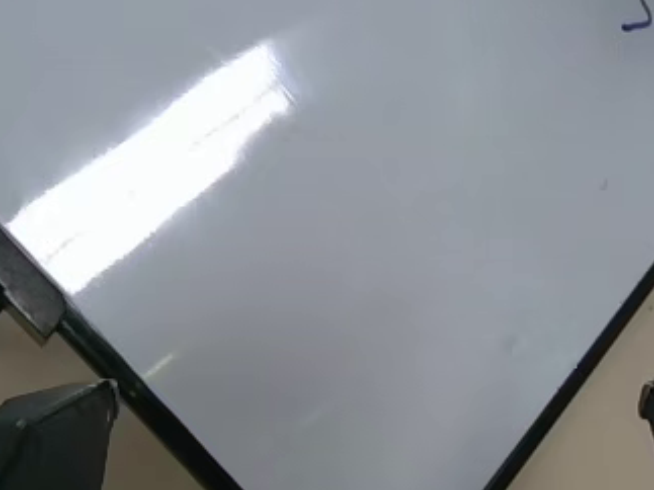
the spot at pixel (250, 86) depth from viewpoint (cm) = 18
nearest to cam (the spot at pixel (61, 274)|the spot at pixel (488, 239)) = spot at pixel (61, 274)
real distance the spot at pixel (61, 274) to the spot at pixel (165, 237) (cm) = 2
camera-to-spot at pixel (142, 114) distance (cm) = 17
